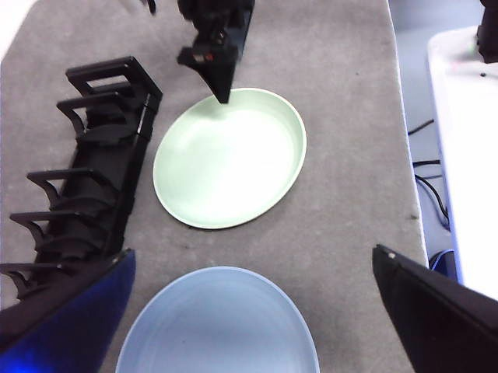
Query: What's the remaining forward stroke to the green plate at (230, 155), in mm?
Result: 325 millimeters
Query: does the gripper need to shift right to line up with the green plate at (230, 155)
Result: no
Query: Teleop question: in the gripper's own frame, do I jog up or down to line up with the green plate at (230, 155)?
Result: down
